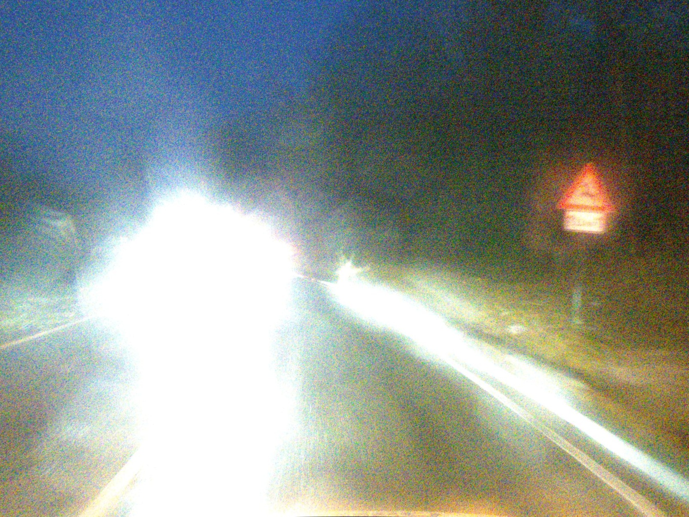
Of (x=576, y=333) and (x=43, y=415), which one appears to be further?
(x=576, y=333)

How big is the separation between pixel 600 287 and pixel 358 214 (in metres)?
33.4

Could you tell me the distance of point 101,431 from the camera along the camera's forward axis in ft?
21.0

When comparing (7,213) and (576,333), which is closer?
(576,333)

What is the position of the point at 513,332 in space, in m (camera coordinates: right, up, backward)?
(3.33, -1.39, -13.67)

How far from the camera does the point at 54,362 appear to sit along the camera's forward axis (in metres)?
9.92

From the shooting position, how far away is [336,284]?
33.0m

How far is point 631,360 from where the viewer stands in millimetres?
10505

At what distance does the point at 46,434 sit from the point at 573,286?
15143 mm

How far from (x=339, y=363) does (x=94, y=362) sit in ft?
11.5

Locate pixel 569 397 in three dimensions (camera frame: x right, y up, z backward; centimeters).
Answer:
(239, -140, -735)

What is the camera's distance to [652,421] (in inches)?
263

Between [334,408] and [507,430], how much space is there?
5.70ft

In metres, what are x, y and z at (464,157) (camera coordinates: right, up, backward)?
(5.37, 4.32, -31.08)

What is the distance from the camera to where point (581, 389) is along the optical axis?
25.6 ft

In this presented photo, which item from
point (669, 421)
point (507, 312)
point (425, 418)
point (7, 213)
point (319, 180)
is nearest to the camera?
point (425, 418)

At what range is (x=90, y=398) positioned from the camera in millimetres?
7715

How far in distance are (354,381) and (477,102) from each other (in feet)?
62.2

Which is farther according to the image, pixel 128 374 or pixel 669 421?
pixel 128 374

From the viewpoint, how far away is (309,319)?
17.7 meters

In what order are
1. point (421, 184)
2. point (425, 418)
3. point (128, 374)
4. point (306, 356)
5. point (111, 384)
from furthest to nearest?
point (421, 184), point (306, 356), point (128, 374), point (111, 384), point (425, 418)

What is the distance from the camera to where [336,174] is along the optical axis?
157 ft

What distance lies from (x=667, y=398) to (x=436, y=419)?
312 centimetres
